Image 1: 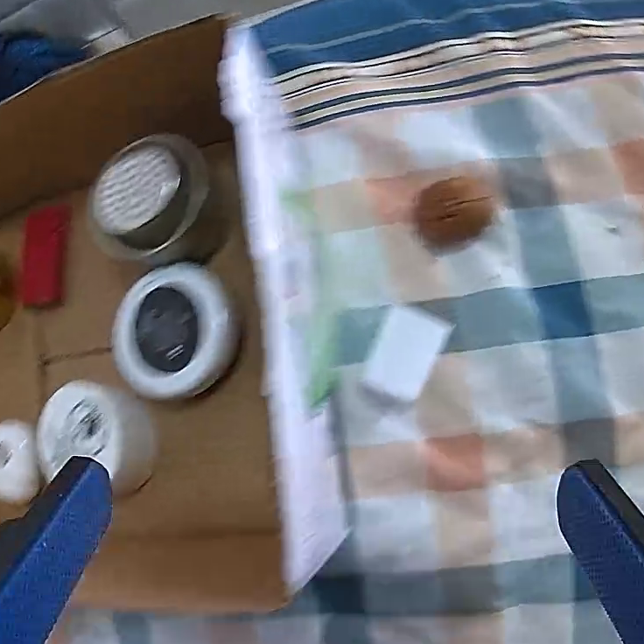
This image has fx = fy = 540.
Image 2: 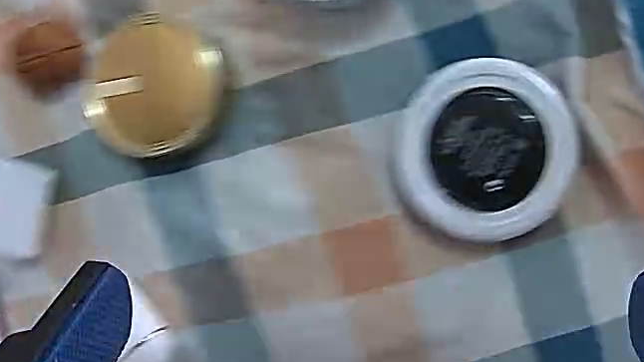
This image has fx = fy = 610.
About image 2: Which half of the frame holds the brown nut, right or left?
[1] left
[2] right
1
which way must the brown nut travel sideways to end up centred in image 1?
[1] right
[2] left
2
